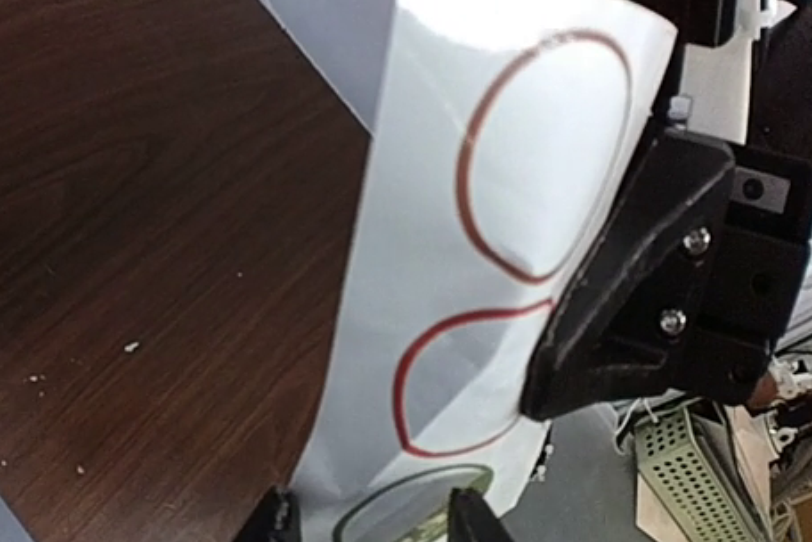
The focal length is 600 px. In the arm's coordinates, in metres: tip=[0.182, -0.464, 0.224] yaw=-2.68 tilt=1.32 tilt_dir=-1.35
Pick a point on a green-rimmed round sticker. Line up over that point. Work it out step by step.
Green-rimmed round sticker: pixel (406, 516)
Spot straight below the gripper: (374, 514)
Error right in the picture ≈ 0.004 m
Error up in the picture ≈ 0.000 m
Picture right, in the arm's axes = (cos(yaw), sin(yaw)) = (cos(-2.68), sin(-2.68)) = (-0.895, -0.445)
Picture up, in the arm's axes = (-sin(yaw), cos(yaw)) = (0.445, -0.895)
Move = error right × picture right + error up × picture up = 0.004 × (-0.895, -0.445) + 0.000 × (0.445, -0.895) = (-0.004, -0.002) m
New position = tip + move = (0.182, -0.464) + (-0.004, -0.002) = (0.178, -0.466) m
Length of the move = √((-0.004)² + (-0.002)²) = 0.004 m
Already lined up (within 0.02 m)? 0.004 < 0.02, so yes
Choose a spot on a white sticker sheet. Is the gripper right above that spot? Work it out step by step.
White sticker sheet: pixel (495, 204)
Spot straight below the gripper: (374, 514)
Error right in the picture ≈ -0.031 m (as if seen from straight overhead; perspective puts the point's pixel right of the landing spot)
Error up in the picture ≈ 0.014 m
Picture right, in the arm's axes = (cos(yaw), sin(yaw)) = (cos(-2.68), sin(-2.68)) = (-0.895, -0.445)
Picture up, in the arm's axes = (-sin(yaw), cos(yaw)) = (0.445, -0.895)
Move = error right × picture right + error up × picture up = -0.031 × (-0.895, -0.445) + 0.014 × (0.445, -0.895) = (0.034, 0.001) m
New position = tip + move = (0.182, -0.464) + (0.034, 0.001) = (0.216, -0.463) m
Length of the move = √(0.034² + 0.001²) = 0.034 m
Lined up (within 0.02 m)? 0.034 ≥ 0.02, so no
